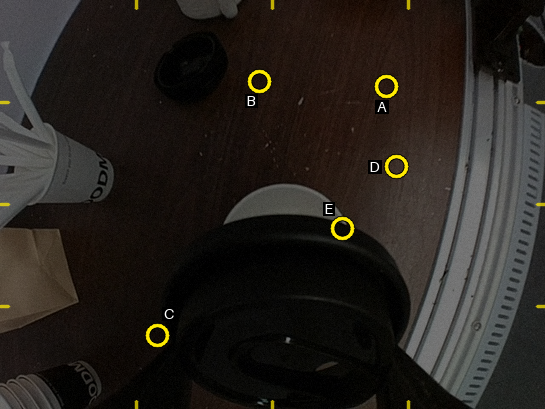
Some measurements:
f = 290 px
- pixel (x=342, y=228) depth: 7.3 cm
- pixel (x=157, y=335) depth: 30.3 cm
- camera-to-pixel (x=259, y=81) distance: 30.5 cm
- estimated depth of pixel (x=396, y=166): 27.7 cm
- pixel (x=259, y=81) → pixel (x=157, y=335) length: 32.2 cm
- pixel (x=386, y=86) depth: 28.4 cm
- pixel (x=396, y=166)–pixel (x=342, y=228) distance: 23.5 cm
